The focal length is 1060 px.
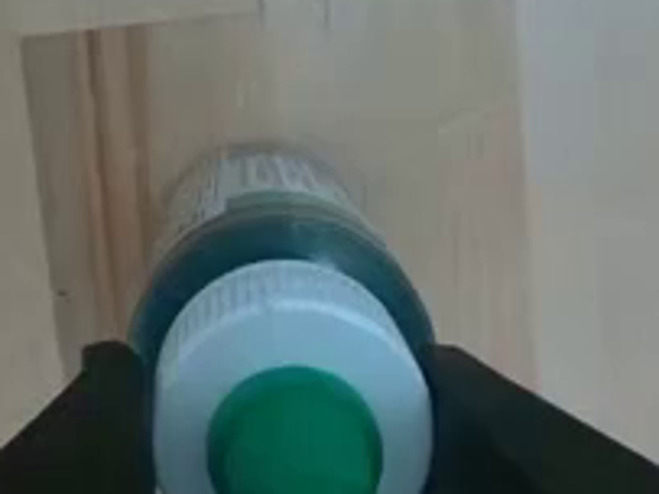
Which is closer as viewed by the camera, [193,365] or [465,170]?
[193,365]

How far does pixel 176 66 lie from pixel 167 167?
18 millimetres

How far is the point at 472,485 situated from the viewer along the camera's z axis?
8.9 centimetres

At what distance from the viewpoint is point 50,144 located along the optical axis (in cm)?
18.5

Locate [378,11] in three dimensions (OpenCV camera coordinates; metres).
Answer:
(0.008, -0.042, 0.189)

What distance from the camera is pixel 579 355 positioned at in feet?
0.674

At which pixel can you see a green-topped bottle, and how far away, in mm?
(284,346), 96 mm

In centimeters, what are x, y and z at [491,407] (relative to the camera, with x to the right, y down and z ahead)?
(1.3, 1.3, 9.2)

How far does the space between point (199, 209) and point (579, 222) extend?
88mm

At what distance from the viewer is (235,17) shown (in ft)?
0.609

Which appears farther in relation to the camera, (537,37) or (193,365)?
(537,37)

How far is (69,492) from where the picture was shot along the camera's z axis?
2.82 inches

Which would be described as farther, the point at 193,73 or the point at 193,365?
the point at 193,73

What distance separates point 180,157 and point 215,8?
0.027m

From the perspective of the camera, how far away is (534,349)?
0.670 ft

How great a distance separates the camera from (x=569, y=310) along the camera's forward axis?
0.204 meters

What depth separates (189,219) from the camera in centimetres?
13.7

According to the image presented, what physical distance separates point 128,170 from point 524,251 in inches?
2.92
